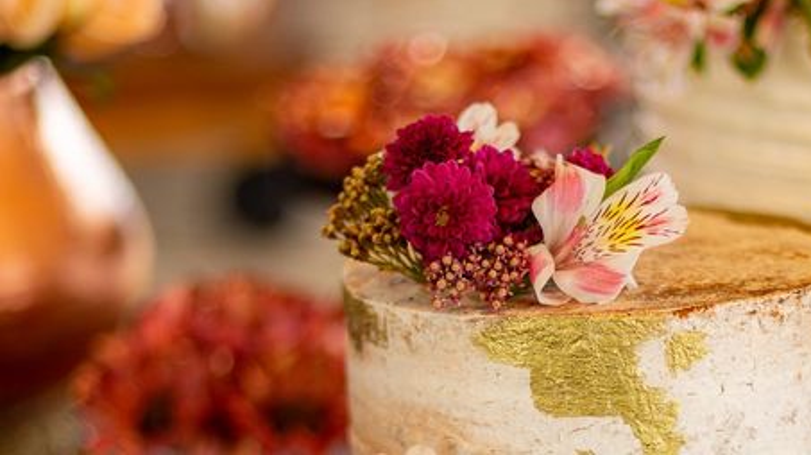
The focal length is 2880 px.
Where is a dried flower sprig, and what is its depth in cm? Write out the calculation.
Pixel: (371, 223)
Edge pixels: (348, 176), (410, 278)
Size in the image = √((410 - 348)² + (278 - 176)²) = 119 px
True size ≈ 4.2 cm
Depth = focal length × true size / size in the image = 2880 × 4.2 / 119 = 101.6 cm
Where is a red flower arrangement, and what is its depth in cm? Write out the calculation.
Pixel: (503, 214)
Edge pixels: (335, 203), (686, 224)
Size in the image = √((686 - 335)² + (224 - 203)²) = 352 px
True size ≈ 12.0 cm
Depth = focal length × true size / size in the image = 2880 × 12.0 / 352 = 98.2 cm
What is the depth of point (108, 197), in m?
1.413
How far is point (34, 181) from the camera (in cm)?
137.0
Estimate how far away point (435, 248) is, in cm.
97.8
